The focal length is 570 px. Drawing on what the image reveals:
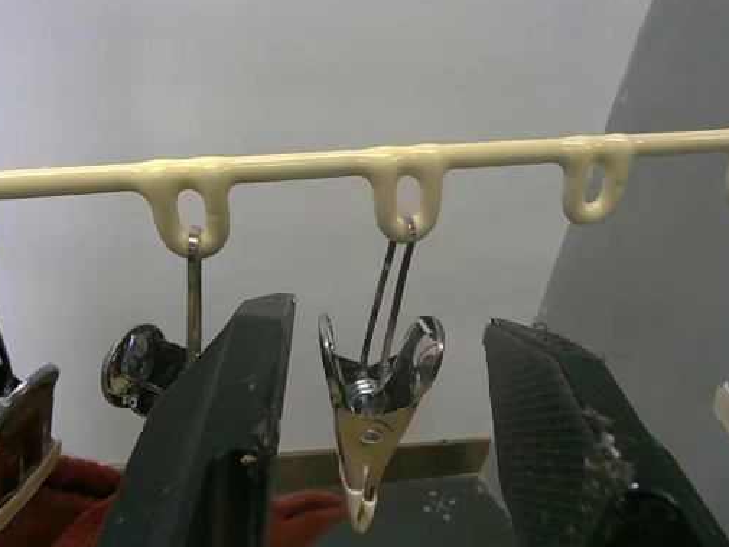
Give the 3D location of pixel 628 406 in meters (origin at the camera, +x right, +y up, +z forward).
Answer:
(0.034, -0.017, 0.073)

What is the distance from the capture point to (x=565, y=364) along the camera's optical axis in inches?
3.14

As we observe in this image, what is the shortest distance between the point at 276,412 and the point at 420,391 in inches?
2.25

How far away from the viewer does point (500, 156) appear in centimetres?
14.1

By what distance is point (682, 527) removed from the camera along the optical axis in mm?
61

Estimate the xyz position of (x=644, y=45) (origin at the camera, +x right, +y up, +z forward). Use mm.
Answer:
(383, 312, 784)

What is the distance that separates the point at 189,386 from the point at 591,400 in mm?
52

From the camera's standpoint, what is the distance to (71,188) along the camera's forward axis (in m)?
0.12

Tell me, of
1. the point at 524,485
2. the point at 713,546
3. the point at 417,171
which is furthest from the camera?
the point at 417,171

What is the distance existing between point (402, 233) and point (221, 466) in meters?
0.09

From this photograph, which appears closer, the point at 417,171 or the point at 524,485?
the point at 524,485

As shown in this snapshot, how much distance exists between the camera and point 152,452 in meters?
0.06

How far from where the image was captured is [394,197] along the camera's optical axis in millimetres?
139

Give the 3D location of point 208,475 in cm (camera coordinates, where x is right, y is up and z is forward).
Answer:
(-1.7, -2.2, 6.1)

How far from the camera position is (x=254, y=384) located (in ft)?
0.23

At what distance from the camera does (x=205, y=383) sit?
0.07 m

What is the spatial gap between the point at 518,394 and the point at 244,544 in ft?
0.15

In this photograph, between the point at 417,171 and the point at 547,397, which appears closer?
the point at 547,397

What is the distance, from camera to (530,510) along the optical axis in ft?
0.26

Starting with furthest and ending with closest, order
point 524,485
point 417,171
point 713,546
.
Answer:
point 417,171, point 524,485, point 713,546

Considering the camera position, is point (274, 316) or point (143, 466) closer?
point (143, 466)
